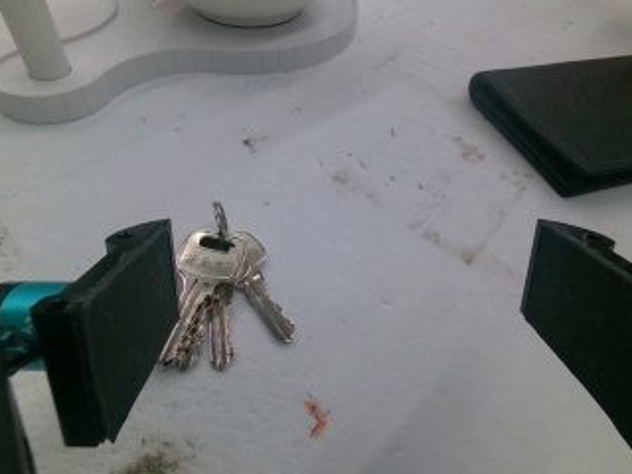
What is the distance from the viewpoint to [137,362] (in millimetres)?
80

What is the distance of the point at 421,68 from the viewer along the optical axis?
0.284 m

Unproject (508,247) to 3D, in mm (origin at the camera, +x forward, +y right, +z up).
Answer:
(187, 84, -5)

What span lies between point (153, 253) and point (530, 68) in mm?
258

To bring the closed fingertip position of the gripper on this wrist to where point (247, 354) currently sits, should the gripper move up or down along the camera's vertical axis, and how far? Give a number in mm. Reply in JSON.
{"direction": "down", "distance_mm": 32}

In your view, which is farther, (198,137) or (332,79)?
(332,79)

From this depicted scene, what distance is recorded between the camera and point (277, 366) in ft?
0.469

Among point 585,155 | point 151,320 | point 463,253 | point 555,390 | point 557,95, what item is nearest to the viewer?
point 151,320

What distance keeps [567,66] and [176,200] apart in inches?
9.73

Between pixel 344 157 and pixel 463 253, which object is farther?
pixel 344 157

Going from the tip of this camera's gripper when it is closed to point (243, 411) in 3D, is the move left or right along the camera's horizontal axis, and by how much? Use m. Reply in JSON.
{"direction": "left", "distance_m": 0.031}

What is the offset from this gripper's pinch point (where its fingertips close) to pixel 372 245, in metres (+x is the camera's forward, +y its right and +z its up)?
(0.067, 0.015, 0.004)

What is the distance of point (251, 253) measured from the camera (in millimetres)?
171

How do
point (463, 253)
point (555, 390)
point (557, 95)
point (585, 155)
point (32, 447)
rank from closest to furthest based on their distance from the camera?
1. point (32, 447)
2. point (555, 390)
3. point (463, 253)
4. point (585, 155)
5. point (557, 95)

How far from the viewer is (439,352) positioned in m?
0.152

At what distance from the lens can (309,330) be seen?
152 millimetres

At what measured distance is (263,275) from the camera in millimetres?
166

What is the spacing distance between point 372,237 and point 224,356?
7.9 centimetres

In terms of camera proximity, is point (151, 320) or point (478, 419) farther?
point (478, 419)

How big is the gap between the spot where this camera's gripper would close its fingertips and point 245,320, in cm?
5.6

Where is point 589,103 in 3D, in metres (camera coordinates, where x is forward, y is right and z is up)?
(0.239, 0.153, 0.074)

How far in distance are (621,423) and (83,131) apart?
0.763 feet

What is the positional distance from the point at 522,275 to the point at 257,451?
0.125m

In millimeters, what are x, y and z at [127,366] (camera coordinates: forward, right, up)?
(76, -34, -23)

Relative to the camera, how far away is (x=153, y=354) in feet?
0.285

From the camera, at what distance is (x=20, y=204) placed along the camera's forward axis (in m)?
0.177

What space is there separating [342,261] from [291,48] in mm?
154
